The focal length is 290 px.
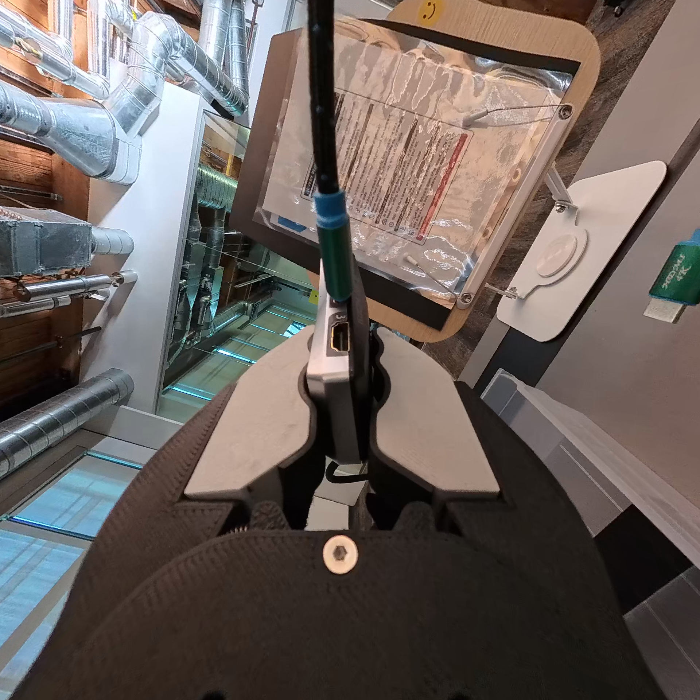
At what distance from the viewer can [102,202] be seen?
2.43m

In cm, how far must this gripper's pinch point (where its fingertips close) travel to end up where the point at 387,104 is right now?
34.1

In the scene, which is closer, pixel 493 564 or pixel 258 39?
pixel 493 564

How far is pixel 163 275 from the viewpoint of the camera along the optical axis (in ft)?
8.64

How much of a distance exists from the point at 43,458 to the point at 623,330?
12.951 ft

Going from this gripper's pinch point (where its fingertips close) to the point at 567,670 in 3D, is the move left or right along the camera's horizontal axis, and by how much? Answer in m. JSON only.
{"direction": "right", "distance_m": 0.029}

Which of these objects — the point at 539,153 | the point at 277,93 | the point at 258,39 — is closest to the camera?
the point at 539,153

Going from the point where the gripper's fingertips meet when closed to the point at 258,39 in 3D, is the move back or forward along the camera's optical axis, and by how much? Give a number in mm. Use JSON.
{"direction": "forward", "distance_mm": 2922}

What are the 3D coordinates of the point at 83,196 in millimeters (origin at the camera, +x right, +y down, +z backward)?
(-2221, -1280, -2446)

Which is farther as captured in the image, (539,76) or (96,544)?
(539,76)

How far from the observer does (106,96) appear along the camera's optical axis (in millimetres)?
1910

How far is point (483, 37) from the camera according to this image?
302 mm

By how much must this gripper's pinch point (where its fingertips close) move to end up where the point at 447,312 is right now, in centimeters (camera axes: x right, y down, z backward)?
(12.2, -3.7, -22.3)

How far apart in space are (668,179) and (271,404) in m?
0.47

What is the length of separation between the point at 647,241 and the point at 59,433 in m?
3.34

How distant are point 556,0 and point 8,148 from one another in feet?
12.69

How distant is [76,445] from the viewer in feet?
9.37

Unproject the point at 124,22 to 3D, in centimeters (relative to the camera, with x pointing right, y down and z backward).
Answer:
(-142.8, -207.8, -186.3)

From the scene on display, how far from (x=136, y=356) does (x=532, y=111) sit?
3.48 metres

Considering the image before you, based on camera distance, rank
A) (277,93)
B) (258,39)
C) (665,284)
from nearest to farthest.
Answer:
(665,284) < (277,93) < (258,39)

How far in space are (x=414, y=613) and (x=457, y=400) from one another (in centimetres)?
5.4

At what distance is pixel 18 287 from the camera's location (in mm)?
1731

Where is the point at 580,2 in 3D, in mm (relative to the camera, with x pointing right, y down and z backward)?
(1537, -2320, -1958)

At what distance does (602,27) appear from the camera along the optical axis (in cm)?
179.4

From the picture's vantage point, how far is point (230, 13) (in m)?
2.54

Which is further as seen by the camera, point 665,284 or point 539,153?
point 539,153

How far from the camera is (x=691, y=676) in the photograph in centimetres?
18.2
